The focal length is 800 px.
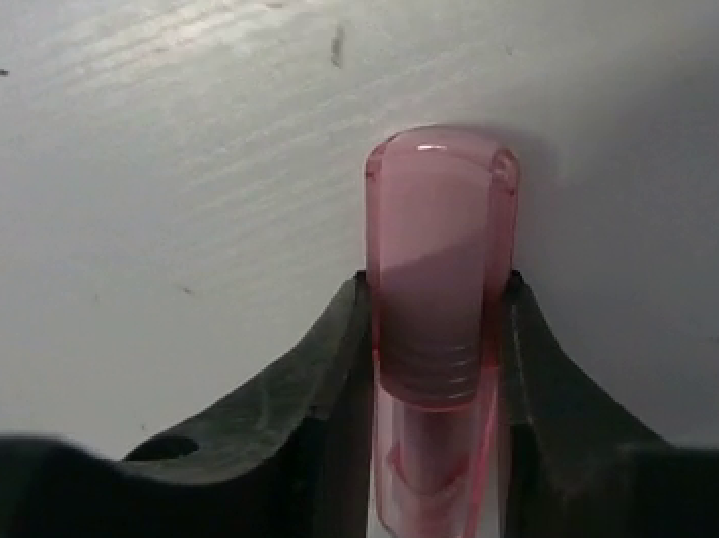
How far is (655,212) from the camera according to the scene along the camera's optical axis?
13.7 cm

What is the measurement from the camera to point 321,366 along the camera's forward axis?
0.105 m

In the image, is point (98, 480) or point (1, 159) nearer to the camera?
point (98, 480)

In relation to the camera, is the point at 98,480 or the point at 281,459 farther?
the point at 281,459

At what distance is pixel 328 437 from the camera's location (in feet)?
0.304

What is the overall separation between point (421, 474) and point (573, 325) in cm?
4.2

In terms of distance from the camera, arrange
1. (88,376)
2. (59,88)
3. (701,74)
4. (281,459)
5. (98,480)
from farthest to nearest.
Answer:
(88,376) → (59,88) → (701,74) → (281,459) → (98,480)

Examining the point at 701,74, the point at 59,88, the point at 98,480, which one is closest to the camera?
the point at 98,480

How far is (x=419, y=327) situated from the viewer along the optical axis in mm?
145

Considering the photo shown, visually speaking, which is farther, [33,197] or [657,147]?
[33,197]

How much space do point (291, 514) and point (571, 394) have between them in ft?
0.112

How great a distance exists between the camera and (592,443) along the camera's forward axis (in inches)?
3.01

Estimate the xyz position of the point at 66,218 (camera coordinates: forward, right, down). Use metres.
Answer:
(0.165, -0.057, -0.010)

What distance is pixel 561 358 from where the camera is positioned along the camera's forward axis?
10.2 cm

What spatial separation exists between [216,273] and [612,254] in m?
0.077

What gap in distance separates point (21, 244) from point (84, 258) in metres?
0.013

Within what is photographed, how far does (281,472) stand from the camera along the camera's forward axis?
0.075 m

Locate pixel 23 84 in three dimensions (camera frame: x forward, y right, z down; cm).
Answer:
(15.7, -6.3, -3.5)

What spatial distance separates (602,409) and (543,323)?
3.2cm

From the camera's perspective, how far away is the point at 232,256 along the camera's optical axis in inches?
6.31

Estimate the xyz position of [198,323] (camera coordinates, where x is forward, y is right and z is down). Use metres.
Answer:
(0.167, -0.032, 0.011)

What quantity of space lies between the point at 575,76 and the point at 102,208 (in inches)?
3.71

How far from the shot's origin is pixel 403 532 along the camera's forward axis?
170mm
